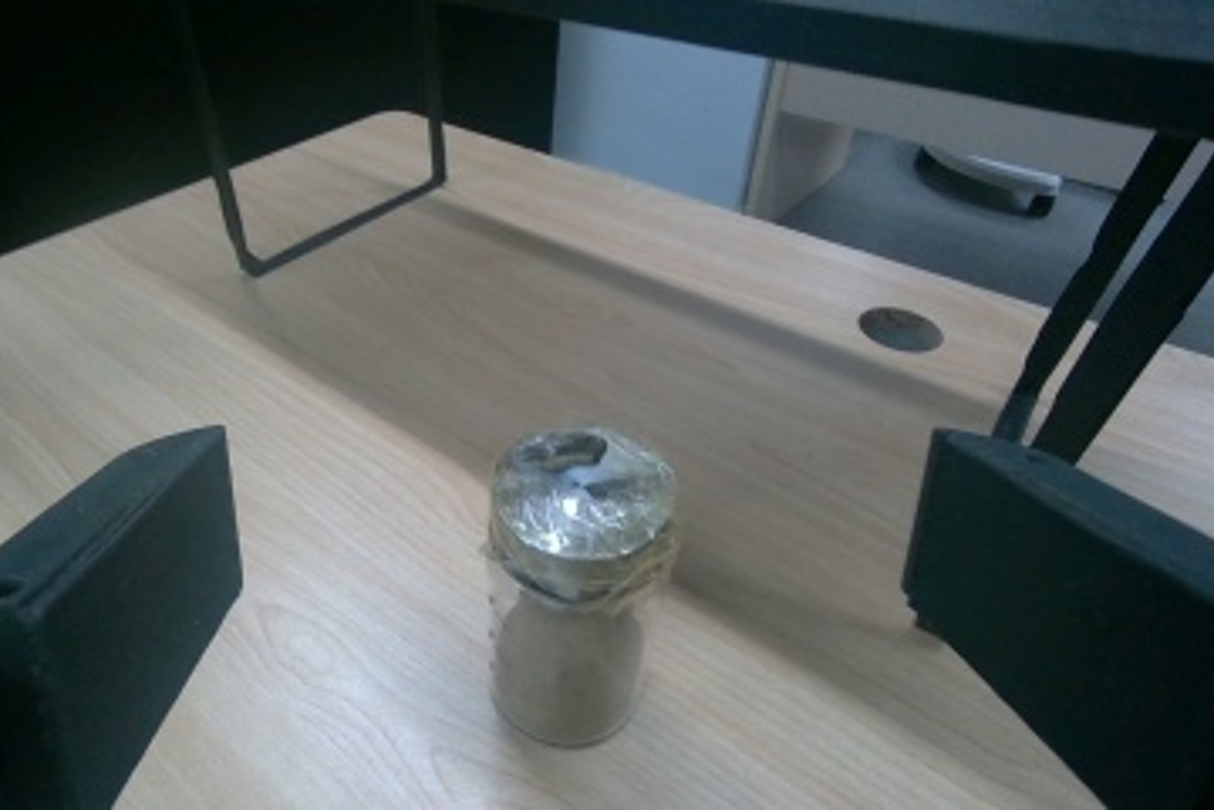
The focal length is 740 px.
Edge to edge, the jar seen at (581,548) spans 63 mm.
